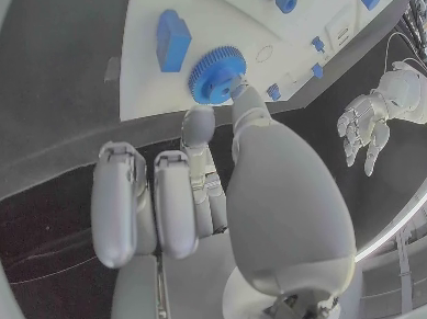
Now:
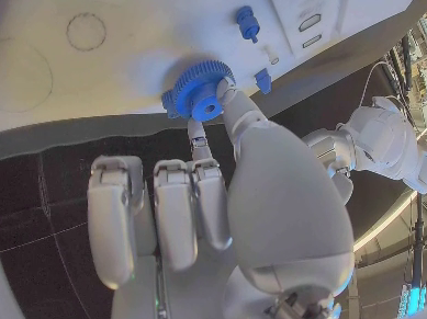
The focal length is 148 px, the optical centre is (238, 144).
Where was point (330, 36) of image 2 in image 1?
[353, 32]
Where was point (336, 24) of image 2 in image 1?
[355, 25]
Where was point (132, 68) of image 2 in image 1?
[267, 71]
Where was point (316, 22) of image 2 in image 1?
[346, 31]
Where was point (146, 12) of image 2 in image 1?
[286, 45]
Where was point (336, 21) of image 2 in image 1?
[355, 25]
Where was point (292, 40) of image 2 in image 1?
[334, 44]
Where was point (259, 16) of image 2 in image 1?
[321, 38]
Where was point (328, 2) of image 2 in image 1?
[350, 20]
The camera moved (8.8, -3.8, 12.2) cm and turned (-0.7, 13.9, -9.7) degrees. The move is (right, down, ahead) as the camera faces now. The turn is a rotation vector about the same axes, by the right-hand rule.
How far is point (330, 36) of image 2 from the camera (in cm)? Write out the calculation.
Same point in image 1: (353, 32)
Lens distortion: too large to triangulate
Depth ≈ 15.5 cm
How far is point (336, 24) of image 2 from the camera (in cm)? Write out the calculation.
Same point in image 1: (355, 25)
Lens distortion: too large to triangulate
Depth ≈ 13.2 cm
